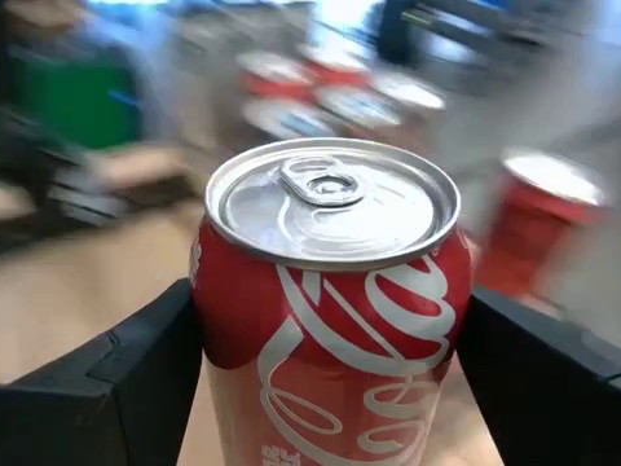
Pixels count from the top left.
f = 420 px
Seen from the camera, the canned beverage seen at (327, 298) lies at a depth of 3.0 in.
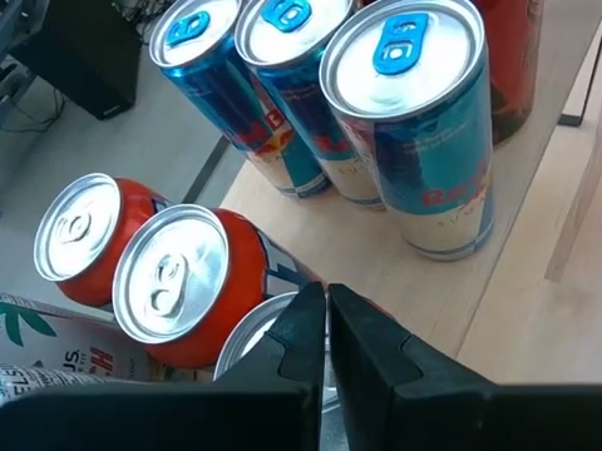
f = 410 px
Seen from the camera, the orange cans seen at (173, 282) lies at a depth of 5.8 in.
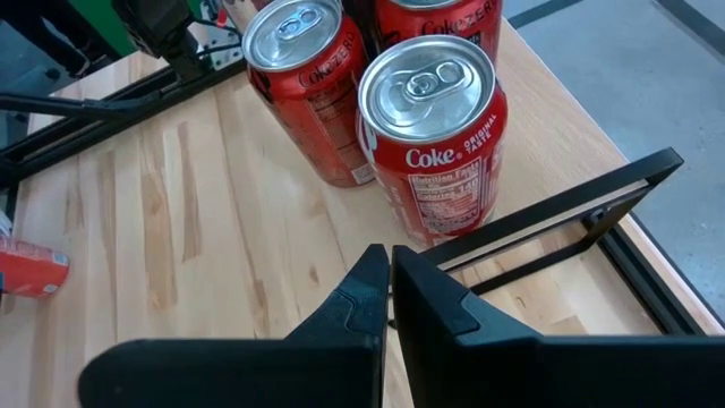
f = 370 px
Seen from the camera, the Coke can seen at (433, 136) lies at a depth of 5.4 in.
